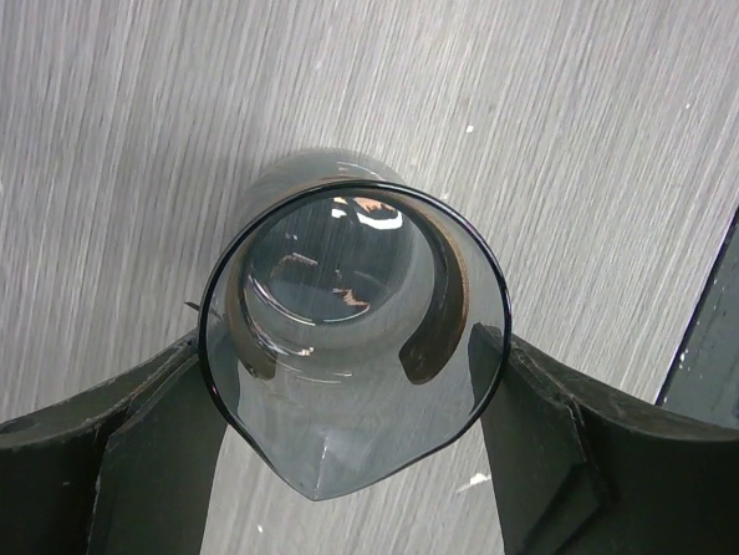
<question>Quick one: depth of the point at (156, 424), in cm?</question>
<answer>8.9 cm</answer>
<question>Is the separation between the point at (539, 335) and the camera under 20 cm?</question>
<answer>Nope</answer>
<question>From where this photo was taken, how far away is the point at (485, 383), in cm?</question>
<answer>12.2 cm</answer>
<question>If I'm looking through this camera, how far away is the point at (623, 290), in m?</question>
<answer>0.276 m</answer>
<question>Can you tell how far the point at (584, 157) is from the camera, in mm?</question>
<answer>253 mm</answer>
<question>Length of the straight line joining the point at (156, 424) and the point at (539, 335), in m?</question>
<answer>0.226 m</answer>
